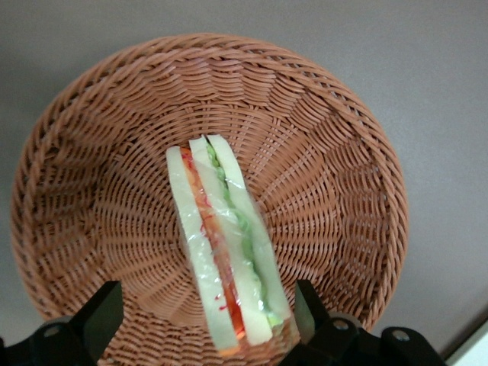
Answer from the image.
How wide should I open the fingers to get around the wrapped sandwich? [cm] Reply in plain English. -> The wrapped sandwich is roughly 5.0 centimetres across.
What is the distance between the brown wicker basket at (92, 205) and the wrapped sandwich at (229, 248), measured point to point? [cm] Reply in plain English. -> In the real scene, the brown wicker basket at (92, 205) and the wrapped sandwich at (229, 248) are separated by 15.2 centimetres, point to point.
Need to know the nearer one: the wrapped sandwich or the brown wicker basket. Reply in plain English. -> Checking the wrapped sandwich against the brown wicker basket, the one with less depth is the wrapped sandwich.
